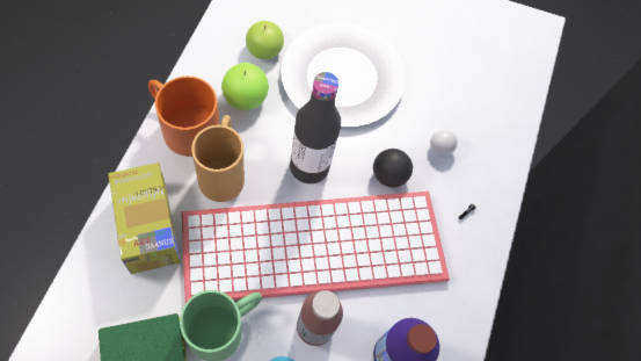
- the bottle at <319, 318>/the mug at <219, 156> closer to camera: the bottle
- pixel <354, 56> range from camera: 101.2 centimeters
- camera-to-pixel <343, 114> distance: 95.9 centimeters
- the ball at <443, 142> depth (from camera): 92.6 centimeters
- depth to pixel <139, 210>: 79.8 centimeters
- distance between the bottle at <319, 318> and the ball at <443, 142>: 34.6 centimeters
